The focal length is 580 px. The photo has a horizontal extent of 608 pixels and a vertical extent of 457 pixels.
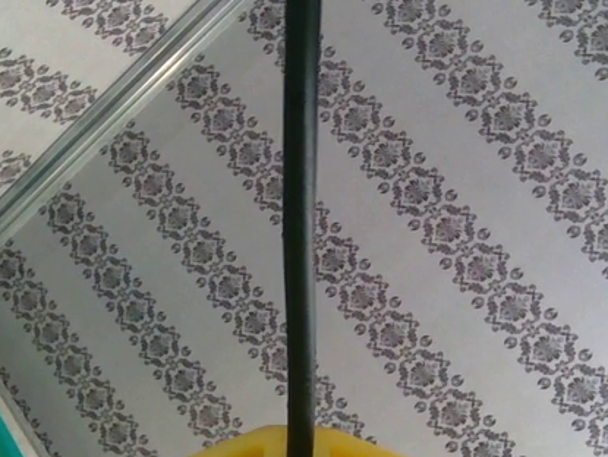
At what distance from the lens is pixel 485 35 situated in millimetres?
691

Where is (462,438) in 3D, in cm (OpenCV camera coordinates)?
(19.2, 25.5, 69.3)

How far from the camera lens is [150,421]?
79.5cm

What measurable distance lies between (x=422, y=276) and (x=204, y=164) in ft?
1.06

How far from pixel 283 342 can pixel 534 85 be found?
43.6 centimetres

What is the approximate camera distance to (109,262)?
0.81m

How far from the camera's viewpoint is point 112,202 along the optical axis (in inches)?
32.07

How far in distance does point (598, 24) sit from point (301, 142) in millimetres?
714

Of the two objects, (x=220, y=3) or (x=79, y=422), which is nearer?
(x=220, y=3)

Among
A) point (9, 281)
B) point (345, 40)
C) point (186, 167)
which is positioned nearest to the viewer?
point (345, 40)

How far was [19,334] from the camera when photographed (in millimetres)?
850

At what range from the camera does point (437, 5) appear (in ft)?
2.32

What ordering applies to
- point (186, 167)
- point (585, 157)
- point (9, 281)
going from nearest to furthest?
point (585, 157)
point (186, 167)
point (9, 281)

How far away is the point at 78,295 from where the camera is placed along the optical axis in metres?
0.83

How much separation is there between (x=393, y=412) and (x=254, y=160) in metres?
0.37

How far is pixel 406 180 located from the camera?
28.07 inches

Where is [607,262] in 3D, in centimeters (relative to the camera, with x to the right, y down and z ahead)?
(34.3, 3.9, 65.5)

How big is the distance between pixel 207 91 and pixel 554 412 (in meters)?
0.59

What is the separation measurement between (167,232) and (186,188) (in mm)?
67

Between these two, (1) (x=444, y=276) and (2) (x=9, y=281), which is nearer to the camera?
(1) (x=444, y=276)

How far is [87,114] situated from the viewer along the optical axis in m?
0.79

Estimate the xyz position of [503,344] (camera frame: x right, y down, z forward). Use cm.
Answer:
(23.6, 13.8, 68.2)
